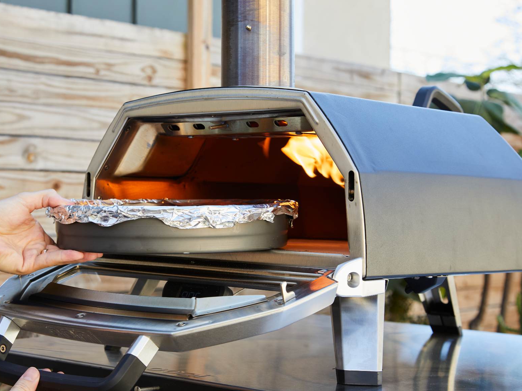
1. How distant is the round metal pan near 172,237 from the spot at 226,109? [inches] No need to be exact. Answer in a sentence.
Taking depth into account, the spot at 226,109 and the round metal pan near 172,237 are 7 inches apart.
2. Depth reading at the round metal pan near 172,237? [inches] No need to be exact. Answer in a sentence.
Relative to the camera, the round metal pan near 172,237 sits at a depth of 44 inches.
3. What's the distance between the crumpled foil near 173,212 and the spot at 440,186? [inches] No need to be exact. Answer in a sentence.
Taking depth into account, the crumpled foil near 173,212 and the spot at 440,186 are 14 inches apart.
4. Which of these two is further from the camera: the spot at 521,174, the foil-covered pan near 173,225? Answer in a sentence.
Given the spot at 521,174 and the foil-covered pan near 173,225, the farther one from the lens is the spot at 521,174.
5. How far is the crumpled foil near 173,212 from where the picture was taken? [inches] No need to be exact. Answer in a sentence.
From where the picture was taken, the crumpled foil near 173,212 is about 44 inches away.
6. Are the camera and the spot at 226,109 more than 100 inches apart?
no
